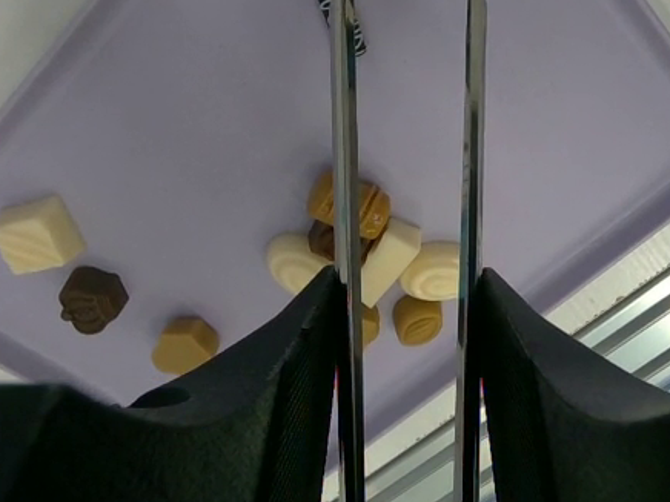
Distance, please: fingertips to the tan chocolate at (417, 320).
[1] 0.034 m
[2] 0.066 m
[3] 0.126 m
3
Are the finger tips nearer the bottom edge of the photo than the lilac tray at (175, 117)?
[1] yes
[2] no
1
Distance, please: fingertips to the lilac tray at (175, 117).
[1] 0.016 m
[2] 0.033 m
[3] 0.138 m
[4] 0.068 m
3
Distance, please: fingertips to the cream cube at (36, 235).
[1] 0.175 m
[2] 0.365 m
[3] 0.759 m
1
